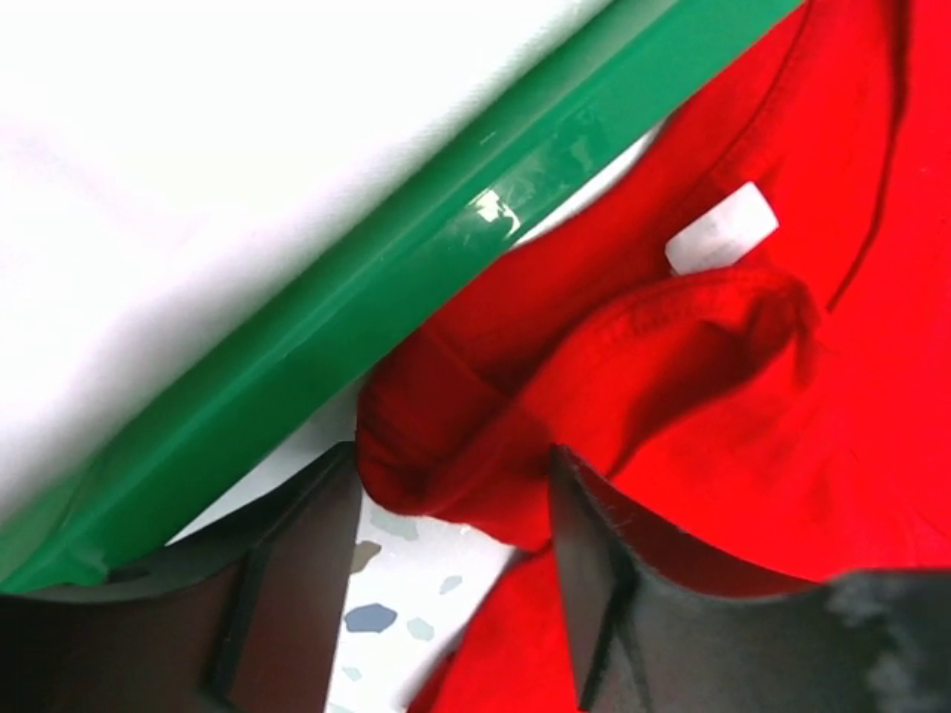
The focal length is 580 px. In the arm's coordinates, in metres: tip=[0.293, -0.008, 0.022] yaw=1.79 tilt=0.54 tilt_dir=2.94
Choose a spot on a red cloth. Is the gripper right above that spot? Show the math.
Red cloth: at (764, 400)
Where the gripper would land: (453, 456)
Error right in the image ≈ 0.075 m
Error up in the image ≈ 0.016 m
Image right, in the arm's axes = (cos(yaw), sin(yaw)) = (cos(1.79), sin(1.79)) = (-0.217, 0.976)
Image up, in the arm's axes = (-sin(yaw), cos(yaw)) = (-0.976, -0.217)
Move = error right · image right + error up · image up = 0.075 · (-0.217, 0.976) + 0.016 · (-0.976, -0.217) = (-0.032, 0.070) m
New position = tip + move = (0.293, -0.008) + (-0.032, 0.070) = (0.261, 0.062) m
Length of the move = √((-0.032)² + 0.070²) = 0.077 m
Lined up (within 0.02 m)? 0.077 ≥ 0.02, so no
